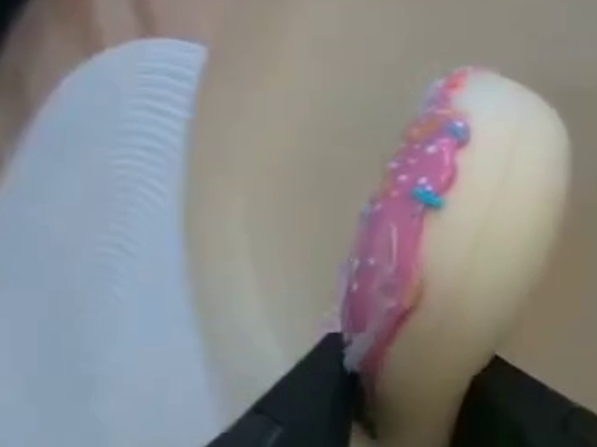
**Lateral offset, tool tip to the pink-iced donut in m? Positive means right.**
0.004

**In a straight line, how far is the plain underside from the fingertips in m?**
0.025

